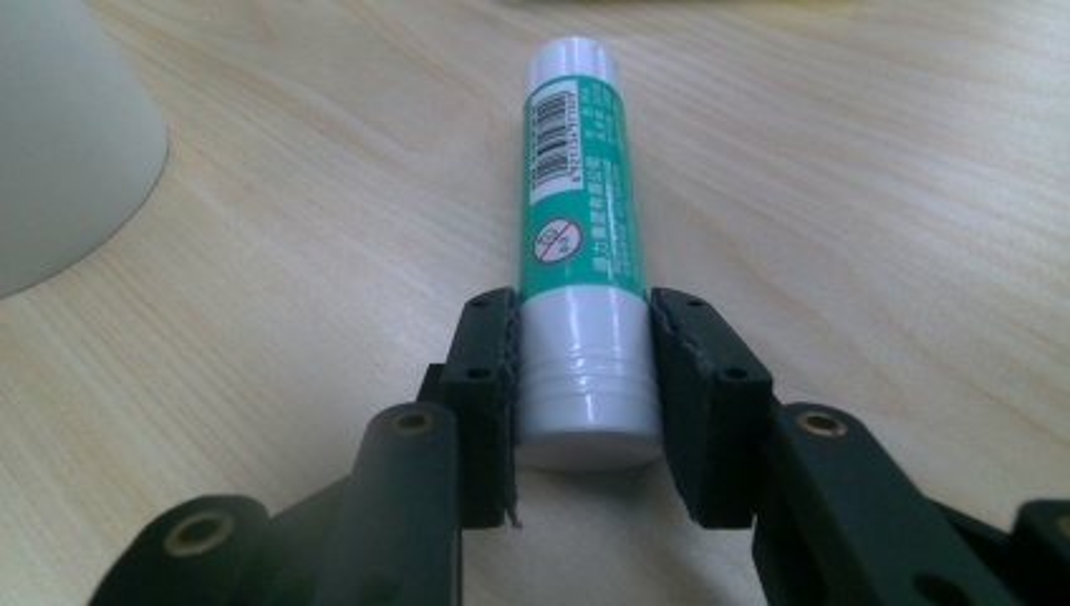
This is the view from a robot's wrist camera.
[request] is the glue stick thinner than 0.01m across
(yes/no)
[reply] no
